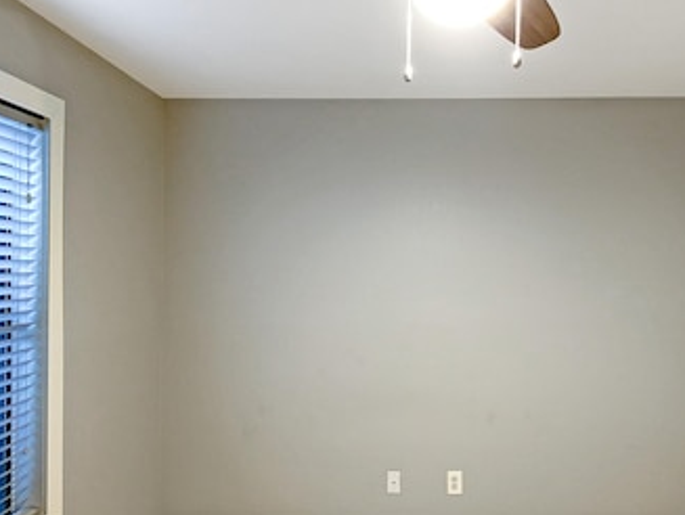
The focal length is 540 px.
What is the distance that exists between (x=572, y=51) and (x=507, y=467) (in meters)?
2.14

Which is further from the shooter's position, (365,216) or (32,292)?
(365,216)

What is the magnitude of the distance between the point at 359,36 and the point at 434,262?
127 cm

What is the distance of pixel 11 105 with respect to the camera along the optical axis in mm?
2023

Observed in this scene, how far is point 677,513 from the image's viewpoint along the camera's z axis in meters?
2.80

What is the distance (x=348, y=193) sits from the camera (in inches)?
121

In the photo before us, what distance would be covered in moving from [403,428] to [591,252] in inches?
56.4

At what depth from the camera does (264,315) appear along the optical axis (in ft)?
10.1

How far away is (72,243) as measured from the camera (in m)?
2.34

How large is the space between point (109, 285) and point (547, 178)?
231cm

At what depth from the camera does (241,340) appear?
3.09 m

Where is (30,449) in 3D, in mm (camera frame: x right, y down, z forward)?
(-1160, 727, 2099)

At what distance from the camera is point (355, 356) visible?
3027mm

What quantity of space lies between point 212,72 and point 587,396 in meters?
2.59

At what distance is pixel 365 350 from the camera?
3023 mm

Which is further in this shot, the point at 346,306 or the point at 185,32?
the point at 346,306

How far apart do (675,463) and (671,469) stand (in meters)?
0.04

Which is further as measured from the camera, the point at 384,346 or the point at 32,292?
the point at 384,346

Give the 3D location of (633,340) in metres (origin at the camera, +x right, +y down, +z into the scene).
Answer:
(1.62, 0.46, 2.88)

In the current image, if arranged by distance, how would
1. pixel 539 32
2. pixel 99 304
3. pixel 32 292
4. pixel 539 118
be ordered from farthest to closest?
pixel 539 118 > pixel 99 304 > pixel 32 292 > pixel 539 32

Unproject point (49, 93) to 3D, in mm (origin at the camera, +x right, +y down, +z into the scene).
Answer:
(-1106, -619, 2201)

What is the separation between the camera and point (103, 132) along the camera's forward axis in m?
2.57

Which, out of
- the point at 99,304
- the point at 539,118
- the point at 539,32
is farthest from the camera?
the point at 539,118
